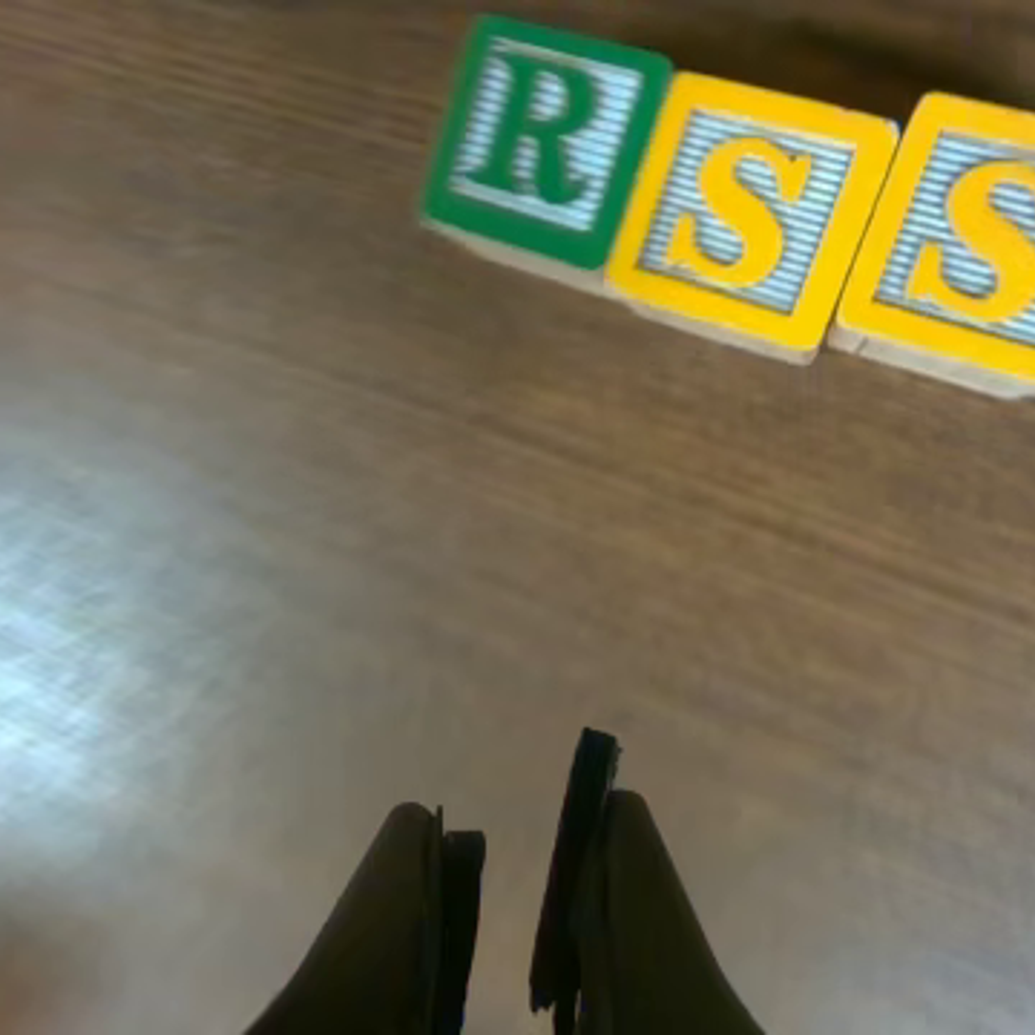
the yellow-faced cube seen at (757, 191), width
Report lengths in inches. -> It measures about 1.2 inches.
